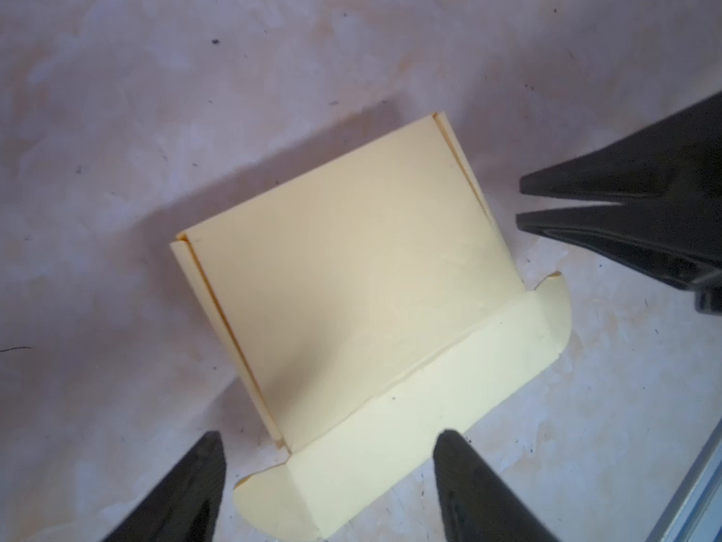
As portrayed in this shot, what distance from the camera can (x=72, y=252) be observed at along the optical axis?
15.5 cm

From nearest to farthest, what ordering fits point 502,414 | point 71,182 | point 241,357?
point 241,357 → point 71,182 → point 502,414

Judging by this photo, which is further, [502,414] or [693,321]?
[693,321]

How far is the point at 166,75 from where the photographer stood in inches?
6.86

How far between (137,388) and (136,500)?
5.4 centimetres

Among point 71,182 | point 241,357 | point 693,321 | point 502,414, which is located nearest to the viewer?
point 241,357

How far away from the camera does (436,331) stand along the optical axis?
161 millimetres

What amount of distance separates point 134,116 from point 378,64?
0.153m

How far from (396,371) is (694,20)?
0.403 meters

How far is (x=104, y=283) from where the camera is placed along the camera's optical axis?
0.158m

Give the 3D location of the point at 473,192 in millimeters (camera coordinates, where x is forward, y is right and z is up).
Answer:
(178, 59, 39)

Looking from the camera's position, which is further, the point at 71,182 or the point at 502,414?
the point at 502,414

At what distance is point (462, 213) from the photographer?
17.4cm

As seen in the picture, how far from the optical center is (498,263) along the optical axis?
0.175 metres

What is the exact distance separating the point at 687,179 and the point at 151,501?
21.8cm

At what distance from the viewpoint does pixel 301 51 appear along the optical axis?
0.199 metres

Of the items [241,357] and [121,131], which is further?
[121,131]

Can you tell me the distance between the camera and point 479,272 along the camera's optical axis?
0.171m

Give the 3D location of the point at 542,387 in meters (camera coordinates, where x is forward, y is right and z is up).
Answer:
(0.237, 0.124, -0.075)

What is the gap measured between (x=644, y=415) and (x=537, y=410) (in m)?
0.095

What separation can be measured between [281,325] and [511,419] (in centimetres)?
17.5

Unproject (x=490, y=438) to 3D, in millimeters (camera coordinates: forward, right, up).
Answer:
(222, 84, -103)

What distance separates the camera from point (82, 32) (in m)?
0.162
